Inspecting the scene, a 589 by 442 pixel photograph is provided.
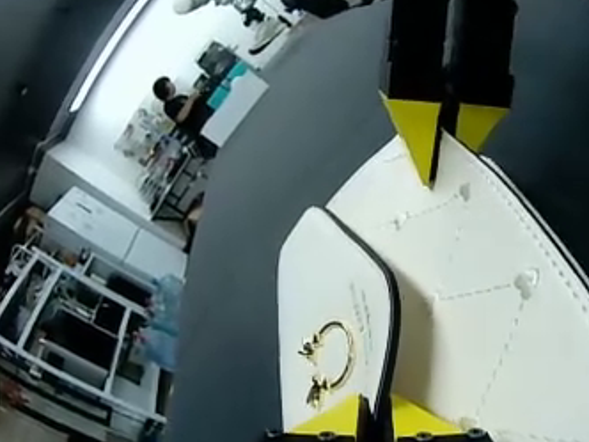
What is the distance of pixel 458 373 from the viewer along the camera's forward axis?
0.348ft

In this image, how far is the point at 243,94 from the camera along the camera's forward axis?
1.51 metres

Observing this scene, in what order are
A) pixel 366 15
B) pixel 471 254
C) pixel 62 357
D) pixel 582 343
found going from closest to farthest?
pixel 582 343 < pixel 471 254 < pixel 366 15 < pixel 62 357

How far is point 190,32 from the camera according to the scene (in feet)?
16.15

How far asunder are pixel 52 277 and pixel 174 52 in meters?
3.45

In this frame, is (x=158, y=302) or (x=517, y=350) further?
(x=158, y=302)

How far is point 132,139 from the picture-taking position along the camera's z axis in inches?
206.33

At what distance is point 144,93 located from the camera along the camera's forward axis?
200.53 inches

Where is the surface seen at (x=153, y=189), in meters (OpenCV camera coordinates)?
(-2.114, -0.511, 5.328)

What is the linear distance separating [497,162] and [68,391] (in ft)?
11.24

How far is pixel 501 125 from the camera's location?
0.676 ft

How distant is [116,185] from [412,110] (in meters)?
5.69

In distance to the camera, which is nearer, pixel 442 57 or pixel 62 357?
pixel 442 57

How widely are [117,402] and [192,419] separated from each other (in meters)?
2.99

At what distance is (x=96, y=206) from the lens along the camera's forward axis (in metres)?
4.61

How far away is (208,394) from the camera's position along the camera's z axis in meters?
0.35

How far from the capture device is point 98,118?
5.06 metres

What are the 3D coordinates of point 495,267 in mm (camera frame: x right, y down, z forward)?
(67, 14, 112)

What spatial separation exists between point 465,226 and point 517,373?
6.1 cm

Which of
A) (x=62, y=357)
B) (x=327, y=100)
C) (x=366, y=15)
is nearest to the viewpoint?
(x=327, y=100)

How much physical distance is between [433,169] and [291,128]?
51.2 centimetres

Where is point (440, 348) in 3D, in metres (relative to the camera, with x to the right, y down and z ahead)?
(0.049, 0.044, 0.116)
